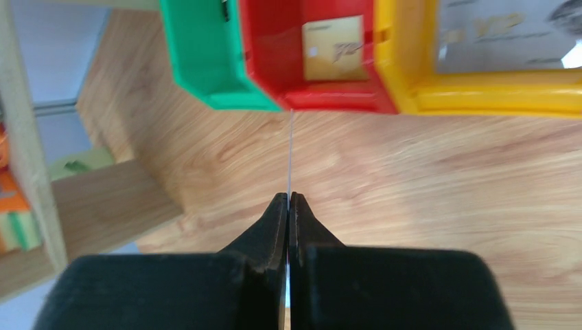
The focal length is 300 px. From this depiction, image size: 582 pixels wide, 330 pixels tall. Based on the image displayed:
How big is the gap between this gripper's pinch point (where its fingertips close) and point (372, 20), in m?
0.12

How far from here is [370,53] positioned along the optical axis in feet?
0.60

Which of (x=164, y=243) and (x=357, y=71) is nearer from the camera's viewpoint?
(x=357, y=71)

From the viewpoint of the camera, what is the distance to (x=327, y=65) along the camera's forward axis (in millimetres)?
286

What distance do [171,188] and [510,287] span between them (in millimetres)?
551

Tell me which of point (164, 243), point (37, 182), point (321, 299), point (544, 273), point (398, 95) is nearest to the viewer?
point (321, 299)

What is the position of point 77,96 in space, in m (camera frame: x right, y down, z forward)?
(-0.580, -0.184, 0.804)

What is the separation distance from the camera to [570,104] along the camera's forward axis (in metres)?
0.16

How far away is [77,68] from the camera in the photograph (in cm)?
70.0

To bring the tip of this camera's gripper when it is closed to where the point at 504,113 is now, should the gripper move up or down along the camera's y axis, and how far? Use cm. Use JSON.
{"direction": "up", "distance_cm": 5.0}

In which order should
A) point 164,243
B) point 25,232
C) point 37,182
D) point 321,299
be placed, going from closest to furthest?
point 321,299
point 37,182
point 25,232
point 164,243

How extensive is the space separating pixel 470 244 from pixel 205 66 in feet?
1.09

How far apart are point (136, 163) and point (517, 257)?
0.68 metres

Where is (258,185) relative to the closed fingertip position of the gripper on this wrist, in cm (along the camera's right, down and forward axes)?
(-3.6, 1.4, 26.7)

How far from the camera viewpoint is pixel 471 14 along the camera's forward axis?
0.20 metres

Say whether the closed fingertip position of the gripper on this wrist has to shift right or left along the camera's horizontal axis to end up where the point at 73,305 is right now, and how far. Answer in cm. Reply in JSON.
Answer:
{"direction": "left", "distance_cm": 1.6}

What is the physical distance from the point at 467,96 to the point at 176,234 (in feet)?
2.01

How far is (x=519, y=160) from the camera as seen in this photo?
0.22 m

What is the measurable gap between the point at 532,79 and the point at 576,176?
8.0cm

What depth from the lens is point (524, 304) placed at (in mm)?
242

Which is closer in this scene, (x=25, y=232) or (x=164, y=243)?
(x=25, y=232)

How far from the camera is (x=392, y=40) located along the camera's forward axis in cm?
17.5

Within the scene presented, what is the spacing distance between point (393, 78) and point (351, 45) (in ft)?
0.31

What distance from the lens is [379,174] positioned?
29.3 cm

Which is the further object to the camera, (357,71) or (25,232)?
(25,232)

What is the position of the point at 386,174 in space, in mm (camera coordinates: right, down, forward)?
(97, 11, 288)

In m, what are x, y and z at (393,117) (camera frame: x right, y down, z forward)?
(0.096, -0.041, 0.268)
